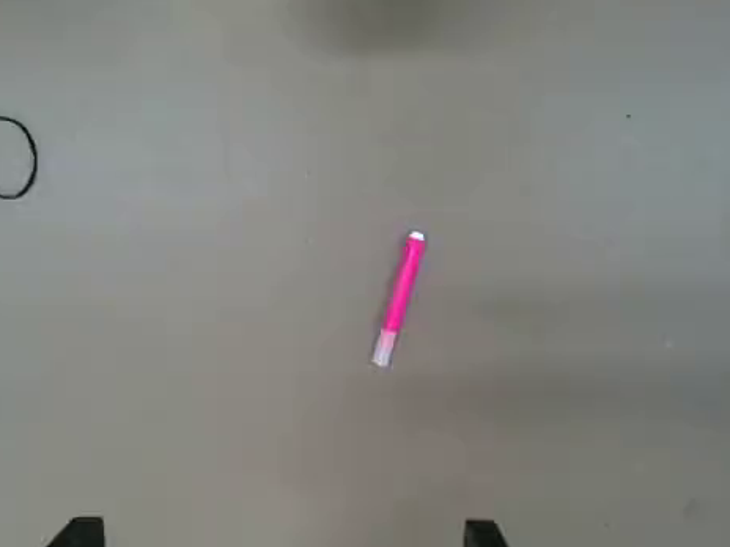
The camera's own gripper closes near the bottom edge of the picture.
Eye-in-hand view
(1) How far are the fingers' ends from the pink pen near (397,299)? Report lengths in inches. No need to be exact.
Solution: 18 in
